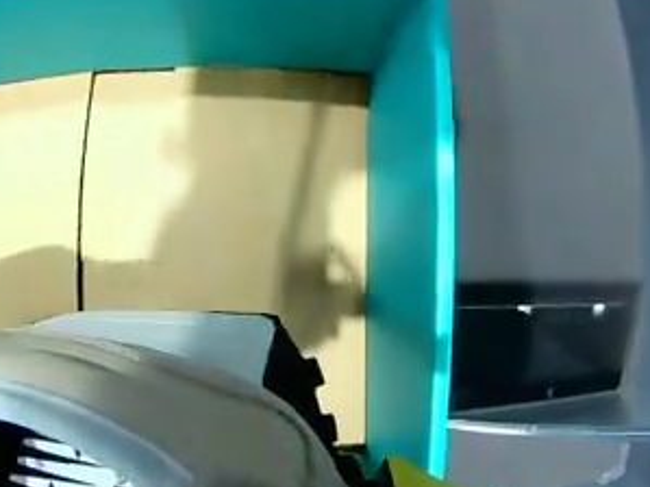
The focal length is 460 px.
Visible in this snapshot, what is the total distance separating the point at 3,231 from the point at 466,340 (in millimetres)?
376

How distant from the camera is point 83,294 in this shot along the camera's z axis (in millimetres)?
304

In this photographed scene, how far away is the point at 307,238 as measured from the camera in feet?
1.07

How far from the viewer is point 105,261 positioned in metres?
0.31

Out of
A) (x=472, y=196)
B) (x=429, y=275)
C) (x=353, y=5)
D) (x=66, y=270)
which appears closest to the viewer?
(x=429, y=275)

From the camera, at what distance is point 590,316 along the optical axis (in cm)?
36.2

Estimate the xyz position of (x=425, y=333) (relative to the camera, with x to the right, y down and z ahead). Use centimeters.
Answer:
(4.8, 4.3, 21.6)

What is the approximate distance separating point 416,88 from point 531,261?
19.9 centimetres

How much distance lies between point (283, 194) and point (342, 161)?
0.05 meters

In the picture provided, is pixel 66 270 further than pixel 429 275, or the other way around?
pixel 66 270

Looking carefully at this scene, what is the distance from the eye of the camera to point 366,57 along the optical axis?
30.2cm

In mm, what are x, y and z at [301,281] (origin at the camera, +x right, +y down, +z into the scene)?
(-17, 27, 325)

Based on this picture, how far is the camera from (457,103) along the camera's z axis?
350 millimetres

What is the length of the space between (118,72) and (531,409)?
429 millimetres

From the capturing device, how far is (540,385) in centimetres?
35.2

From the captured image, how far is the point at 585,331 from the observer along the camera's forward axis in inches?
14.20

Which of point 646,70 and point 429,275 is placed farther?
point 646,70

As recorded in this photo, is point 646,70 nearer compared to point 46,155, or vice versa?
point 46,155

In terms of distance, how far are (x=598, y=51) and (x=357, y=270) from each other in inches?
13.08

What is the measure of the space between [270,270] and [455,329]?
149 millimetres

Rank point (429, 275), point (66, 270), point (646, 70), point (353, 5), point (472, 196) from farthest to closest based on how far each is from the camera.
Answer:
point (646, 70)
point (472, 196)
point (66, 270)
point (353, 5)
point (429, 275)

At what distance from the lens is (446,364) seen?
198 millimetres

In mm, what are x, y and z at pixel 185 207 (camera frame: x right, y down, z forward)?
(-99, -27, 316)
